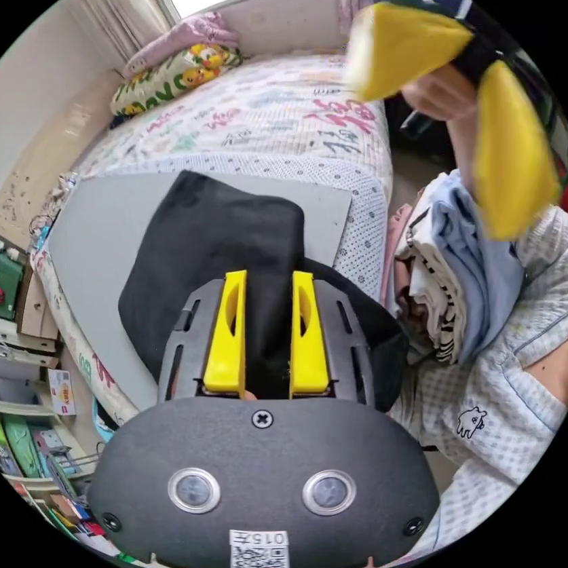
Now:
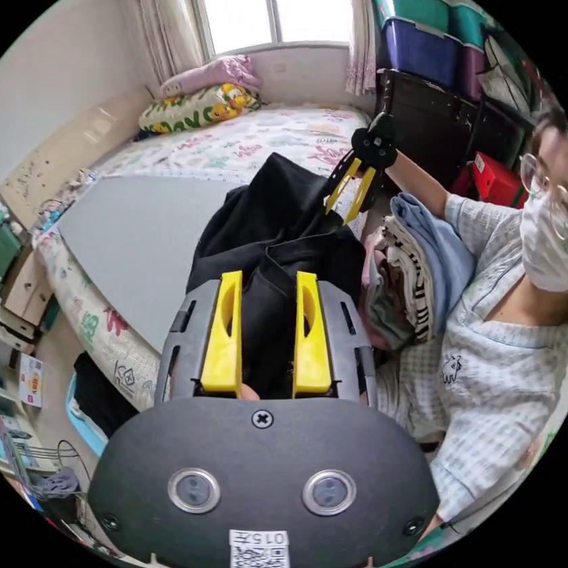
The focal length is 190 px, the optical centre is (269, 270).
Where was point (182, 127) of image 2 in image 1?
[154, 102]
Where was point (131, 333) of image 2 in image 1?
[118, 389]
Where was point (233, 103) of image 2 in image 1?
[208, 64]
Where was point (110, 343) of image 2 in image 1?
[105, 393]
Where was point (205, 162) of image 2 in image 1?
[173, 144]
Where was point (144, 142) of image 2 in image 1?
[119, 129]
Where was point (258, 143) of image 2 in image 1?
[237, 106]
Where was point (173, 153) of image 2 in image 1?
[141, 138]
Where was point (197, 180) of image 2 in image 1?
[161, 174]
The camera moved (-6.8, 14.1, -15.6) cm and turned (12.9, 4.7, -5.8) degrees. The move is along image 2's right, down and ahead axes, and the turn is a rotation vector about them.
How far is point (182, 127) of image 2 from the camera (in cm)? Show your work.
In image 1: (154, 102)
Lens distortion: too large to triangulate
Depth: about 139.7 cm
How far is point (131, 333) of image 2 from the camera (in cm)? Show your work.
In image 1: (118, 389)
Lens distortion: too large to triangulate
Depth: about 35.7 cm
